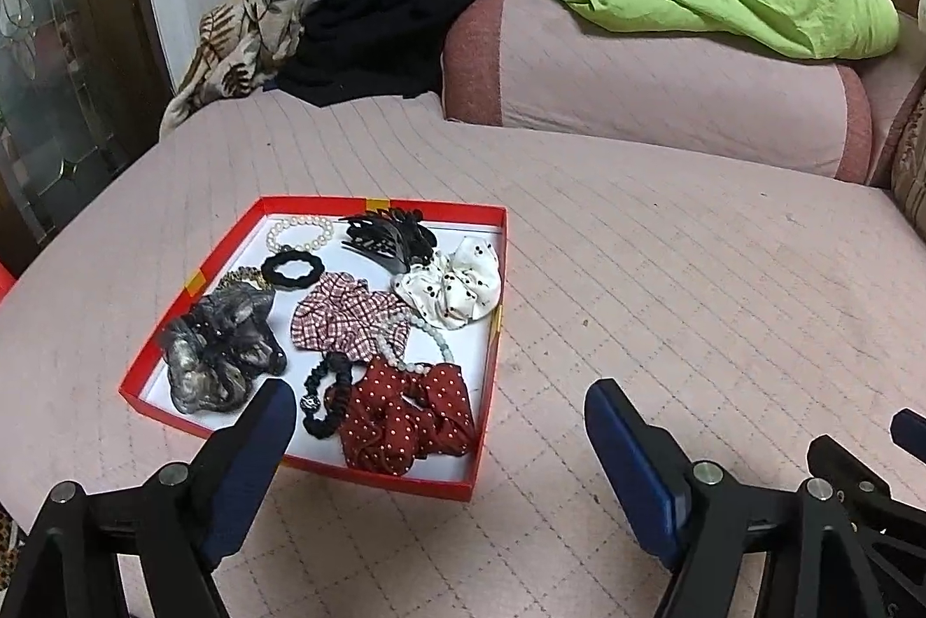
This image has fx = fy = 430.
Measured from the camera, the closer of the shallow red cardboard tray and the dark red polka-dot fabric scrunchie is the dark red polka-dot fabric scrunchie.
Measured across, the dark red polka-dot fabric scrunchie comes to 7.6 cm.
